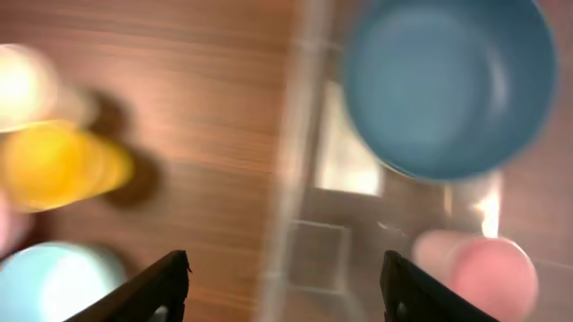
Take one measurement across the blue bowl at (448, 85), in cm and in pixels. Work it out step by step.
Real size ≈ 20.6 cm
Opposite edges: (344, 91), (553, 91)
Apparent size = 553 - 344 = 209 px
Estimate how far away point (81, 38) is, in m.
0.34
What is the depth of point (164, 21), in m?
0.34
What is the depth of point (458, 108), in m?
0.33
